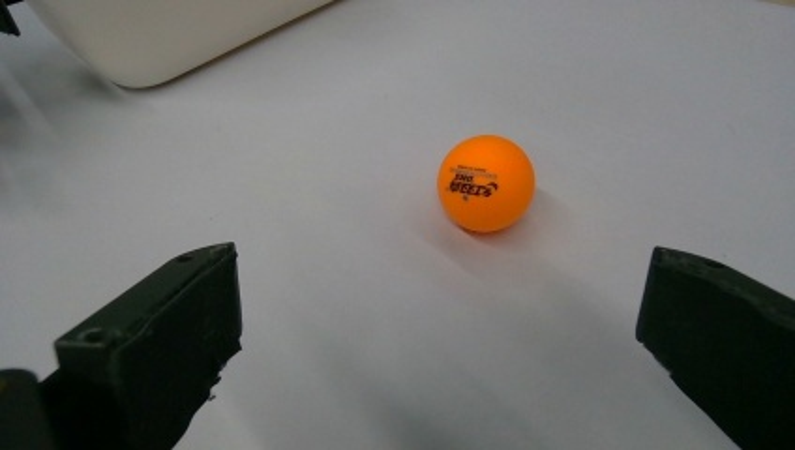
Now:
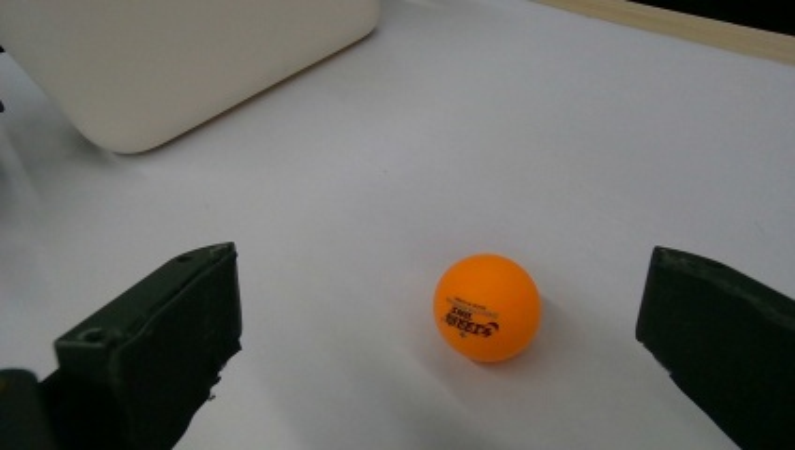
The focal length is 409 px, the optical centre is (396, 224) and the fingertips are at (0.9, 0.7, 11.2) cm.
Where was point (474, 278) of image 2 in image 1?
[476, 151]
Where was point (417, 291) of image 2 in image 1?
[419, 182]
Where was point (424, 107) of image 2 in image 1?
[422, 44]
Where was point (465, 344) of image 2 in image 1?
[468, 209]
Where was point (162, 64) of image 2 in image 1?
out of view
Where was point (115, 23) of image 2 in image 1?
out of view
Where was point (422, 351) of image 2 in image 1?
[426, 230]
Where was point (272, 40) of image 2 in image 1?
out of view
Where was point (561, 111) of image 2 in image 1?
[550, 43]
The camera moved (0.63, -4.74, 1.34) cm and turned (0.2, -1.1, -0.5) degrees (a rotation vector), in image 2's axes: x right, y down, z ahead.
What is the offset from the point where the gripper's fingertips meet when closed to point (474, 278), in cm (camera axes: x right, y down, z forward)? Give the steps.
Same point in image 1: (476, 151)
Lens distortion: small
Corrected for the turn = (476, 151) rotated by (-0.2, 1.1, 0.5) degrees = (485, 153)
Disparity in y = 153 − 278 = -125 px
Pixels from centre = 153 − 224 = -71 px
Depth = (focal length × move down − pixels from centre × move ahead) / disparity = (409 × (-4.74) − (-71) × 1.34) / (-125) = (-1938.66 − (-95.14)) / (-125) = -1843.52 / (-125) = 14.7 cm
Right of the camera = (x − centre x) × depth / focal length = (474 − 396) × 14.7 / 409 = 2.8 cm
Down from the camera = (y − centre y) × depth / focal length = (278 − 224) × 14.7 / 409 = 1.9 cm
Offset = (right, down, depth) − fingertips = (2.8, 1.9, 14.7) − (0.9, 0.7, 11.2) = (1.9, 1.2, 3.5) cm
Between the fingers? no
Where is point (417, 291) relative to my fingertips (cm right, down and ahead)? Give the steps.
Same point in image 1: (419, 182)
Lens distortion: small
Corrected for the turn = (419, 182) rotated by (-0.2, 1.1, 0.5) degrees = (427, 184)
Disparity in y = 184 − 291 = -107 px
Pixels from centre = 184 − 224 = -40 px
Depth = (focal length × move down − pixels from centre × move ahead) / disparity = (409 × (-4.74) − (-40) × 1.34) / (-107) = (-1938.66 − (-53.6)) / (-107) = -1885.06 / (-107) = 17.6 cm
Right of the camera = (x − centre x) × depth / focal length = (417 − 396) × 17.6 / 409 = 0.9 cm
Down from the camera = (y − centre y) × depth / focal length = (291 − 224) × 17.6 / 409 = 2.9 cm
Offset = (right, down, depth) − fingertips = (0.9, 2.9, 17.6) − (0.9, 0.7, 11.2) = (0.0, 2.2, 6.4) cm
Between the fingers? no
